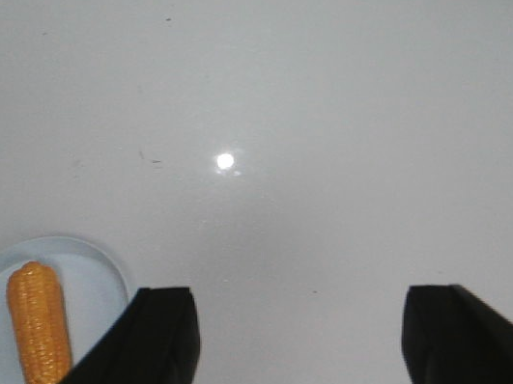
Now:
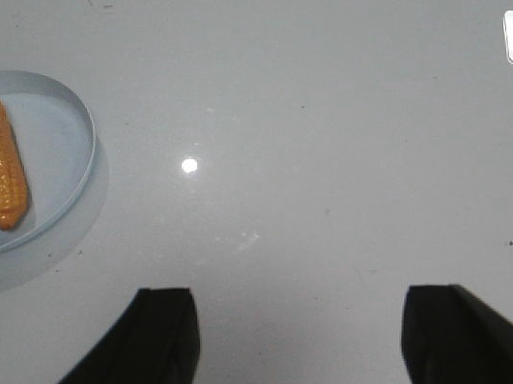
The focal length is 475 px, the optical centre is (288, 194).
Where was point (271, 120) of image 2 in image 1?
[287, 307]
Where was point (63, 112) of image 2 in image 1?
[108, 279]
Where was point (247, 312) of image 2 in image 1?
out of view
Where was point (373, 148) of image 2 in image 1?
[374, 349]
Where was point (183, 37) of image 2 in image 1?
[218, 205]
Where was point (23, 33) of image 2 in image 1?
[80, 187]
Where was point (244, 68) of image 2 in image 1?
[270, 247]
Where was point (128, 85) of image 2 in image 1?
[165, 254]
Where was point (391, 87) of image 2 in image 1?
[400, 282]
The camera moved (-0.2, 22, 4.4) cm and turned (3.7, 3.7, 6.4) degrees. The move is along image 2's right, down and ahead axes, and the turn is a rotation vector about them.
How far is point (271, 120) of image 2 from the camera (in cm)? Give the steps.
Match in image 1: (287, 307)
Lens distortion: small
With the camera's turn undone = (287, 307) rotated by (-3.7, -3.7, -6.4) degrees = (271, 341)
Parallax in y = 341 - 120 = 221 px
Pixels from centre = 341 - 194 = 147 px
Depth = (focal length * move down - pixels from centre * move ahead) / parallax = (475 * 22 - 147 * 4.4) / 221 = (10450 - 646.8) / 221 = 9803.2 / 221 = 44.4 cm
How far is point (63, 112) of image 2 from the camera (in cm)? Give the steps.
Match in image 1: (108, 279)
Lens distortion: small
With the camera's turn undone = (108, 279) rotated by (-3.7, -3.7, -6.4) degrees = (82, 336)
Parallax in y = 336 - 112 = 224 px
Pixels from centre = 336 - 194 = 142 px
Depth = (focal length * move down - pixels from centre * move ahead) / parallax = (475 * 22 - 142 * 4.4) / 224 = (10450 - 624.8) / 224 = 9825.2 / 224 = 43.9 cm
